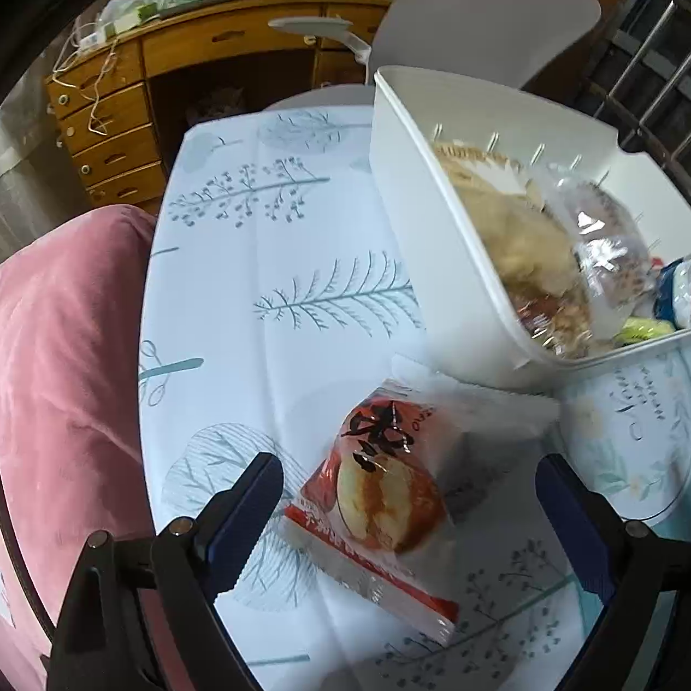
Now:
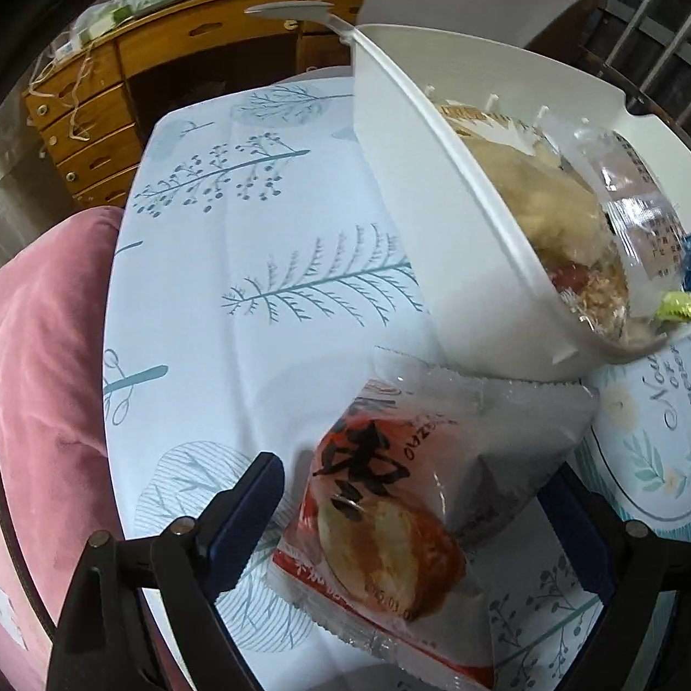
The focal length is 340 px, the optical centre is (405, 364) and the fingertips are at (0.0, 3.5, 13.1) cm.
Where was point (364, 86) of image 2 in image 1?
[382, 128]
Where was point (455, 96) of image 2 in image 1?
[460, 136]
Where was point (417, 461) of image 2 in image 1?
[420, 433]
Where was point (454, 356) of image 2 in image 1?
[444, 365]
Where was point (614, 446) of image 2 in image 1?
[581, 450]
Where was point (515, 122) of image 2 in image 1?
[512, 162]
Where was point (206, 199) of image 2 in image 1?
[237, 215]
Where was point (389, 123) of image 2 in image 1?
[402, 167]
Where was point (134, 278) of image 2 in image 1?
[171, 280]
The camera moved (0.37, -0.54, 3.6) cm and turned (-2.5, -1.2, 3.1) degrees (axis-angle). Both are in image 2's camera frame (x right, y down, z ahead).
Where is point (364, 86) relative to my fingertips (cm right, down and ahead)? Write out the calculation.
Same point in image 1: (382, 128)
Lens distortion: too large to triangulate
Depth ≈ 15.2 cm
Right of the camera ≈ -2.4 cm
Down from the camera ≈ -16.7 cm
Offset = (right, down, depth) − fingertips = (-2.4, -16.7, 15.2) − (0.0, 3.5, 13.1) = (-2.4, -20.2, 2.1) cm
Between the fingers? no
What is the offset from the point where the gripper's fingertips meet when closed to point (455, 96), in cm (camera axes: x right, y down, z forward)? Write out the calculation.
Same point in image 1: (460, 136)
Lens distortion: too large to triangulate
Depth ≈ 20.2 cm
Right of the camera ≈ 3.9 cm
Down from the camera ≈ -21.0 cm
Offset = (right, down, depth) − fingertips = (3.9, -21.0, 20.2) − (0.0, 3.5, 13.1) = (3.9, -24.5, 7.1) cm
Between the fingers? no
